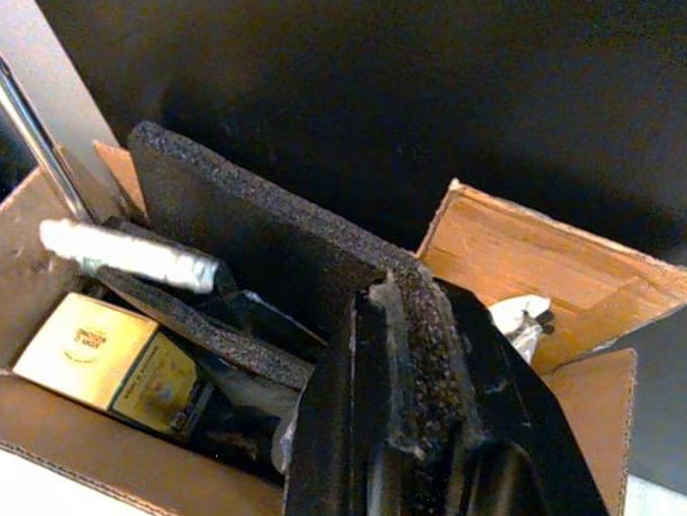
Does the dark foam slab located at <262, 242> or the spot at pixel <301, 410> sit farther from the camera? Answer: My answer is the dark foam slab located at <262, 242>.
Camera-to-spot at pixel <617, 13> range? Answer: The spot at pixel <617, 13> sits about 17.5 cm away.
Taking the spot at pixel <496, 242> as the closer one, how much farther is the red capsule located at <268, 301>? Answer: No red capsule in view, so I can't say.
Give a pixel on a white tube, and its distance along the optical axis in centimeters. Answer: <125, 255>, 38.5 cm
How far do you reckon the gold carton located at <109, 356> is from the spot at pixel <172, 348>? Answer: I'd say 5.3 cm.
